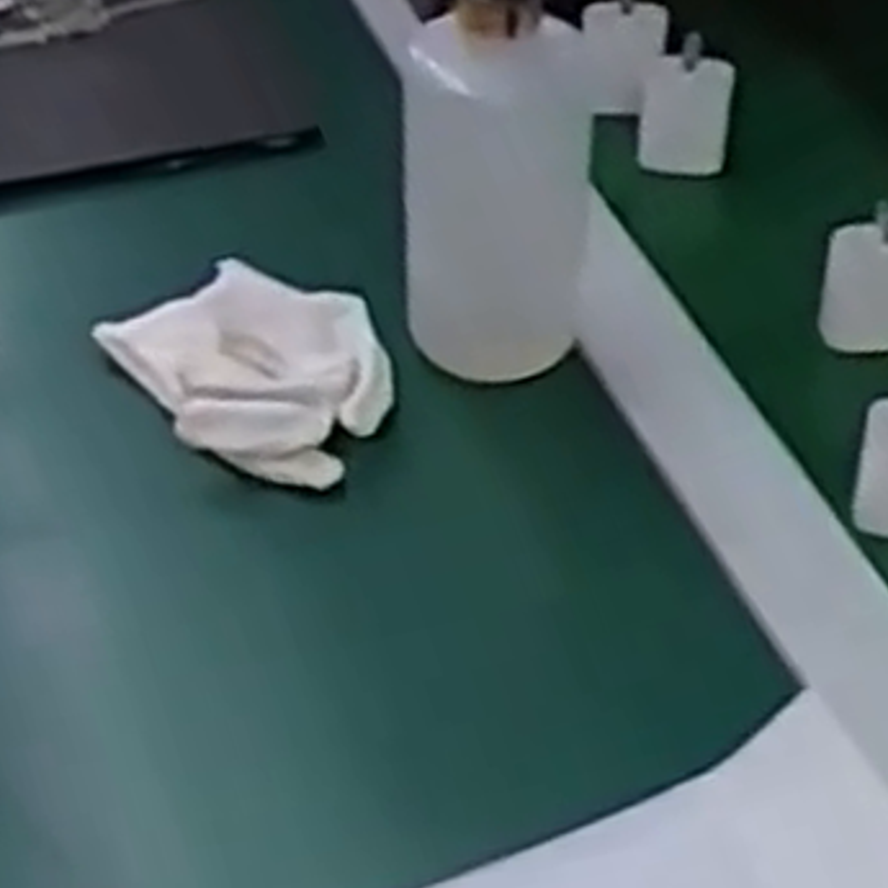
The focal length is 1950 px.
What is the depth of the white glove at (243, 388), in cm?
80.1
